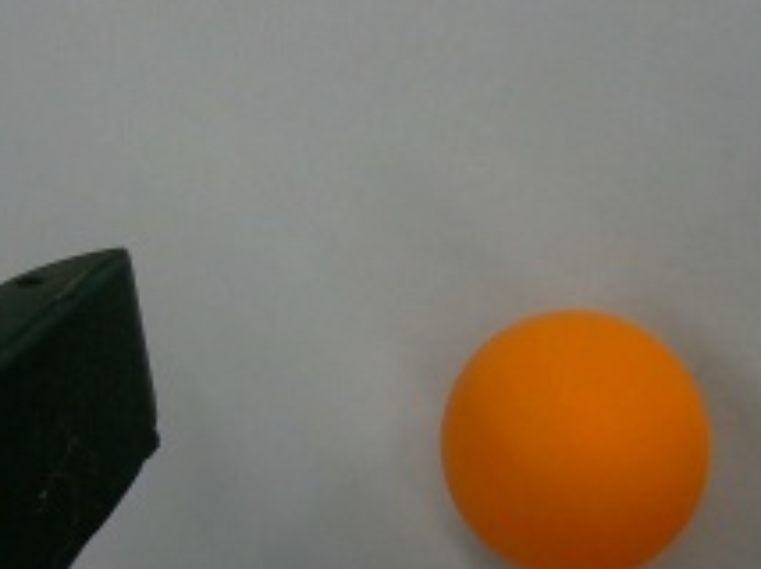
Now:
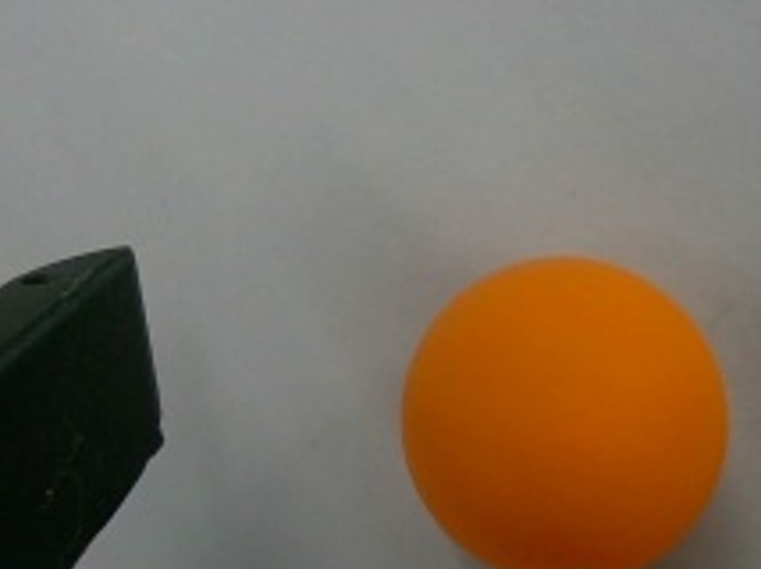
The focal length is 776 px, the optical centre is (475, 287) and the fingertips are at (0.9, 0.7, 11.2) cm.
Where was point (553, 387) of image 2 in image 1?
[567, 409]
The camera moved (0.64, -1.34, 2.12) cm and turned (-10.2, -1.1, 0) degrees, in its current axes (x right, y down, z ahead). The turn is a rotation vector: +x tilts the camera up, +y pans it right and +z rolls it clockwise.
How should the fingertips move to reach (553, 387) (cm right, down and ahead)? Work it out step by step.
Same point in image 1: (567, 409)
Lens distortion: small
With the camera's turn undone = (567, 409) rotated by (10.2, 1.1, 0) degrees = (581, 270)
Parallax in y = 270 - 387 = -117 px
Pixels from centre = 270 - 287 = -17 px
Depth = (focal length · move down - pixels from centre · move ahead) / parallax = (776 · (-1.34) - (-17) · 2.12) / (-117) = (-1039.84 - (-36.04)) / (-117) = -1003.8 / (-117) = 8.6 cm
Right of the camera = (x - centre x) · depth / focal length = (553 - 475) · 8.6 / 776 = 0.9 cm
Down from the camera = (y - centre y) · depth / focal length = (387 - 287) · 8.6 / 776 = 1.1 cm
Offset = (right, down, depth) - fingertips = (0.9, 1.1, 8.6) - (0.9, 0.7, 11.2) = (0.0, 0.4, -2.6) cm
Is that point where the fingertips would close? maybe
